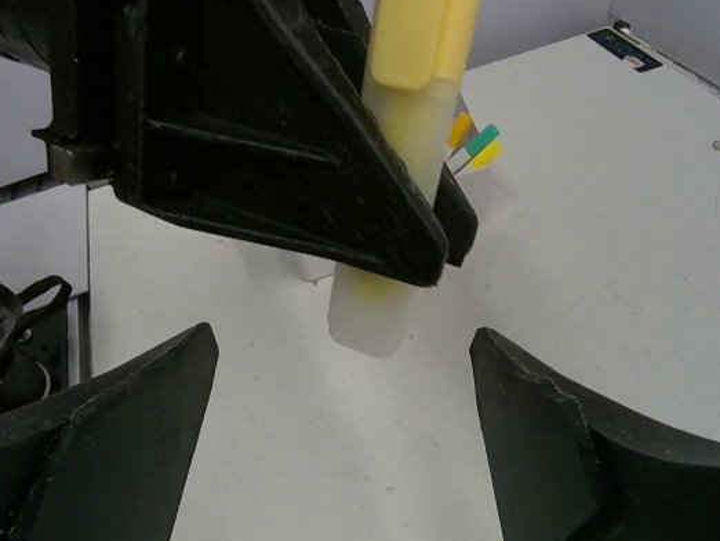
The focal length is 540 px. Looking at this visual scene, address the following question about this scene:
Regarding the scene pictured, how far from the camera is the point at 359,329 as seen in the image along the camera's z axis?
152mm

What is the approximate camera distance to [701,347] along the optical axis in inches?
15.93

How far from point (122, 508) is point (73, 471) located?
20mm

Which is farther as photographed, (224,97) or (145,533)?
(224,97)

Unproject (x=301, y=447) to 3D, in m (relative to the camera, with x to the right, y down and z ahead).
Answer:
(-0.043, 0.131, 0.396)

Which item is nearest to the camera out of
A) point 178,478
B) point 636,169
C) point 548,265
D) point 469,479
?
point 178,478

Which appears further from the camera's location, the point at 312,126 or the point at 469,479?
the point at 469,479

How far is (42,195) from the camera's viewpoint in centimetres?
63.7

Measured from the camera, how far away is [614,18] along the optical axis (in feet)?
2.47

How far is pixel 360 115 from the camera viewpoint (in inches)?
4.84

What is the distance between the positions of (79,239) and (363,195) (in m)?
0.54

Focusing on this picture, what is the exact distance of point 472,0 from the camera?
0.372 feet

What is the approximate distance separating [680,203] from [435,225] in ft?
1.55

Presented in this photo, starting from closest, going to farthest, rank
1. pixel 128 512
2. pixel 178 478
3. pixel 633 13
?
1. pixel 128 512
2. pixel 178 478
3. pixel 633 13

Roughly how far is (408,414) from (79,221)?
1.407 ft

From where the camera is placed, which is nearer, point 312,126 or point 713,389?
point 312,126

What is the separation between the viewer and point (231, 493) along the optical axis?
0.38 m

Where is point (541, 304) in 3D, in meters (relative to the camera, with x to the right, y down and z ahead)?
(0.151, 0.028, 0.449)

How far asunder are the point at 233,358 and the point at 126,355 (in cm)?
10.0

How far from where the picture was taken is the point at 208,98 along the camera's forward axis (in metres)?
0.14

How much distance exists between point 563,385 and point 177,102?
109 mm

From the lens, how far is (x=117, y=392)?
9.5cm

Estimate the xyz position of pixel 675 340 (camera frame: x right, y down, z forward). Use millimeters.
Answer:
(243, 54, 411)
